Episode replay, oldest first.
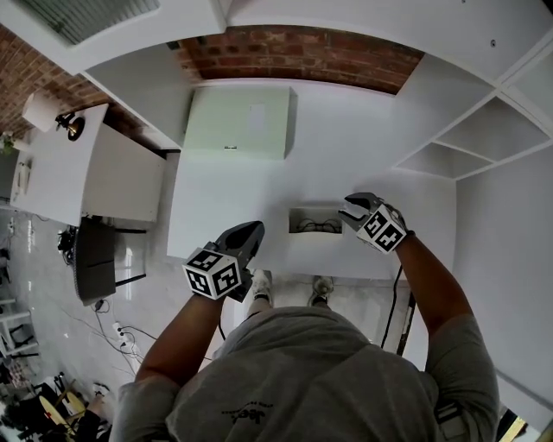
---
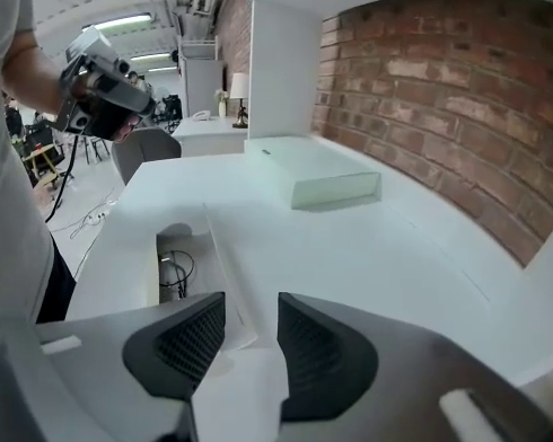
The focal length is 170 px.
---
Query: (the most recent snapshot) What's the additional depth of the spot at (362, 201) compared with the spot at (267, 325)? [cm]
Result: About 22.3cm further away.
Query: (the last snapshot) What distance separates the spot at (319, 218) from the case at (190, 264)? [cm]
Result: Around 22.4cm.
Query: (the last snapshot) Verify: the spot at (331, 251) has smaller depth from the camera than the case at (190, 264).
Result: no
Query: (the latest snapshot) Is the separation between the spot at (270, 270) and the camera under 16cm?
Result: no
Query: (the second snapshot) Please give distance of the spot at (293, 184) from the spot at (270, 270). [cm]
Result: Roughly 15.5cm in a straight line.
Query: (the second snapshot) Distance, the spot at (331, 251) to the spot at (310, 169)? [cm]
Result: ~16.8cm
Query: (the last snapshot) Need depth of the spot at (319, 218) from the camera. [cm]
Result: It's roughly 30.6cm from the lens.
